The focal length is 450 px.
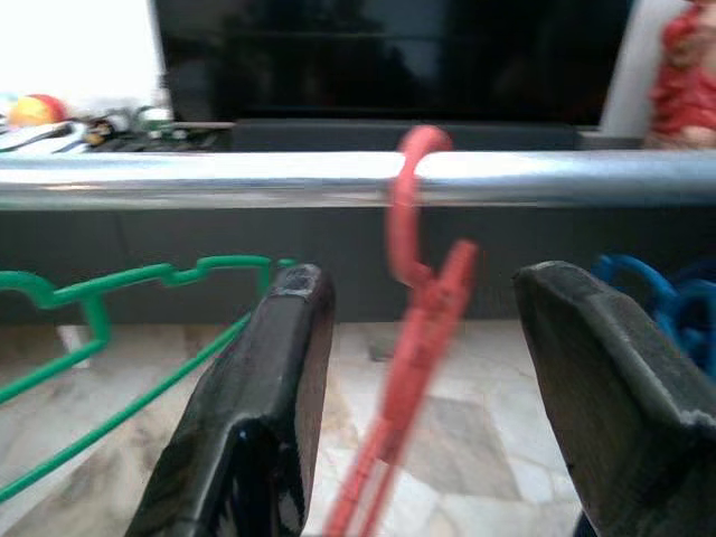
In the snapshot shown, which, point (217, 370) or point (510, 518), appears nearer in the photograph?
point (217, 370)

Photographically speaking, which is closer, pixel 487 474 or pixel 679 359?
pixel 679 359

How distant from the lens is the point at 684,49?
3.029 ft

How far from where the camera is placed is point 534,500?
883mm

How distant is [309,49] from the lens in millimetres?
917

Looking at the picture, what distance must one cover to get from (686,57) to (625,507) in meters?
1.171

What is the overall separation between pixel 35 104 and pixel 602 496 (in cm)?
127.4

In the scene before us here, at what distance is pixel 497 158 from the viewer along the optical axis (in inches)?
5.49

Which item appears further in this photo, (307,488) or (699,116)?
(699,116)

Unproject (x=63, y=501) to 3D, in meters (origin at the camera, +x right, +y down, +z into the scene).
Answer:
(-0.573, 0.453, 0.866)

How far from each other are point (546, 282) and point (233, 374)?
5.9 cm

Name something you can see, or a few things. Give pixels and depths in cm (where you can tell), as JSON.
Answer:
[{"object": "rail", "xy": [224, 180], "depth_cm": 14.0}, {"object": "red hanger", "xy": [420, 323]}]

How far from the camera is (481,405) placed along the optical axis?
107.3 cm

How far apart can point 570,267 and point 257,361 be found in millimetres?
61

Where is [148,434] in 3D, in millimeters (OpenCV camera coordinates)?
(-462, 366, 978)

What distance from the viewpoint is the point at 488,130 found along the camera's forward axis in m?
0.882

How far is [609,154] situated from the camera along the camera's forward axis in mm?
142

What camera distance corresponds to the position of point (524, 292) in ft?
0.310
